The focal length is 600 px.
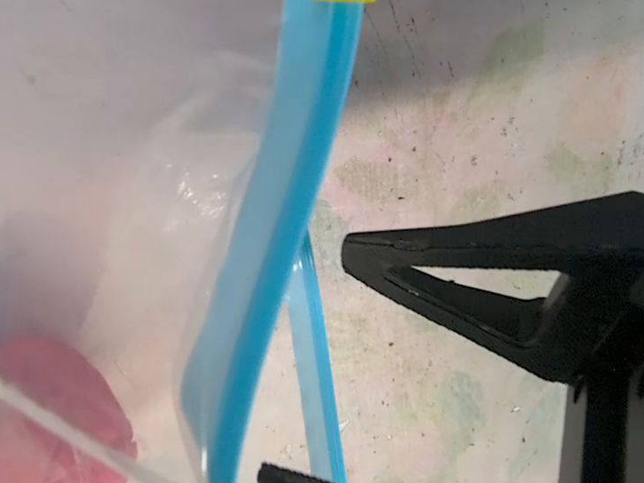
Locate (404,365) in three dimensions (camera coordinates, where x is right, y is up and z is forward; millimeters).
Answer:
(38, -58, 317)

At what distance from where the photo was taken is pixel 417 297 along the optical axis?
18.2 centimetres

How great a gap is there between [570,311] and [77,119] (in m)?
0.164

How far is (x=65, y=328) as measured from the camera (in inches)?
8.83

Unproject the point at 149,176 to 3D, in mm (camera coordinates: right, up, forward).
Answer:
(-67, 23, 222)

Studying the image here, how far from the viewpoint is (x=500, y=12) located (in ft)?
0.911

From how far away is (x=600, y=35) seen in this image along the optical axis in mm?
310

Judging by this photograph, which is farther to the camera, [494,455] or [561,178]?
[494,455]

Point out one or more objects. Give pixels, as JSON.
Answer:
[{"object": "zipper", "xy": [315, 131]}]

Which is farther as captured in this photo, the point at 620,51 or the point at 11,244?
the point at 620,51

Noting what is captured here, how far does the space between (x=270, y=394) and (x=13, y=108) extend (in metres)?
0.164

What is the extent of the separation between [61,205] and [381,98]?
13.9 cm

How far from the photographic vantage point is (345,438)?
12.36 inches

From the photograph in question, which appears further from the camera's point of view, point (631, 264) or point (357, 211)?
point (357, 211)

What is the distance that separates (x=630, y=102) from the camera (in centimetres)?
33.5

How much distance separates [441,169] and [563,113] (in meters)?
0.073

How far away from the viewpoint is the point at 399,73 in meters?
0.262

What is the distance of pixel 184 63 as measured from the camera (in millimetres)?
215
